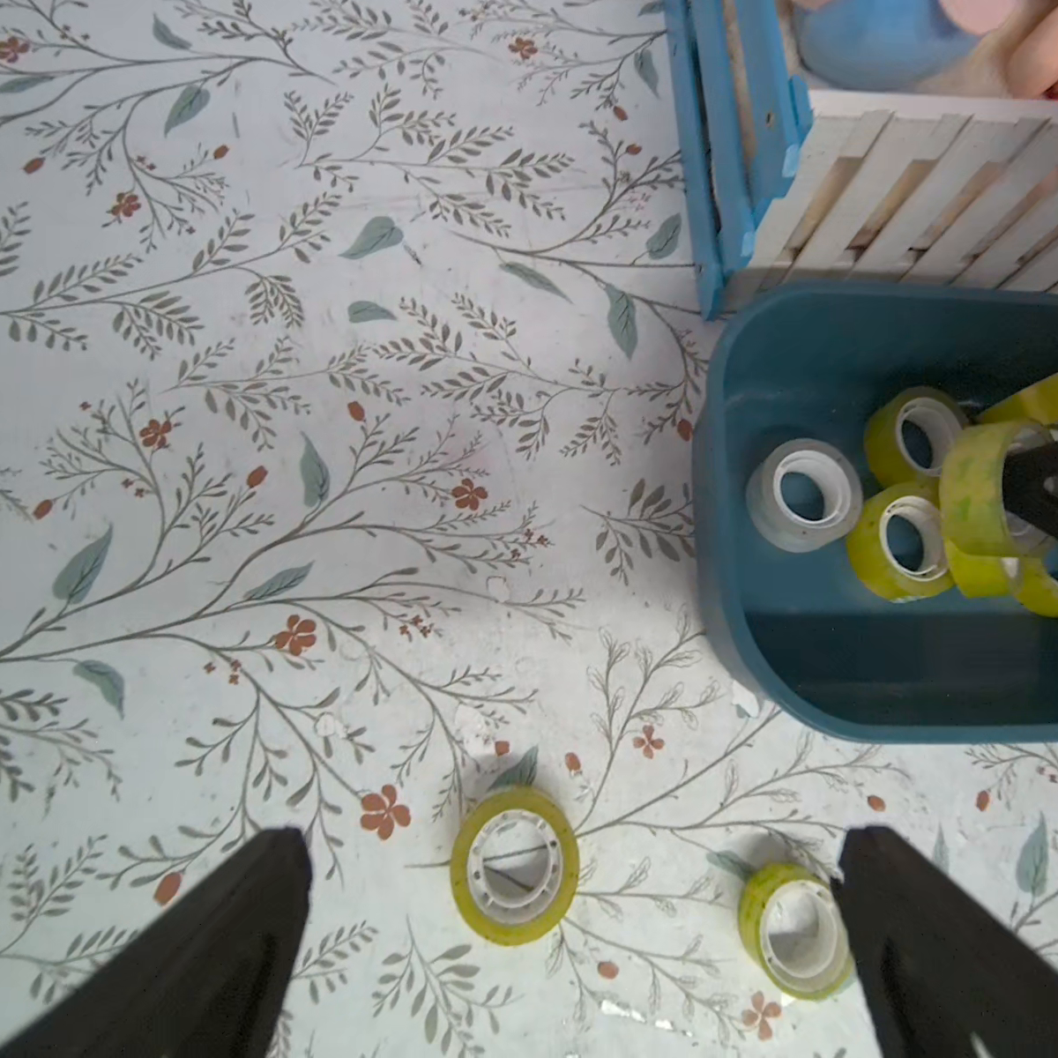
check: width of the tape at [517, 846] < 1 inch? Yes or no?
no
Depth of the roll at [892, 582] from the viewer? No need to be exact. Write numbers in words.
ten inches
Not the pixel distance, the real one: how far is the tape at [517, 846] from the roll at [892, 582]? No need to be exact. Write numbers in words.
eight inches
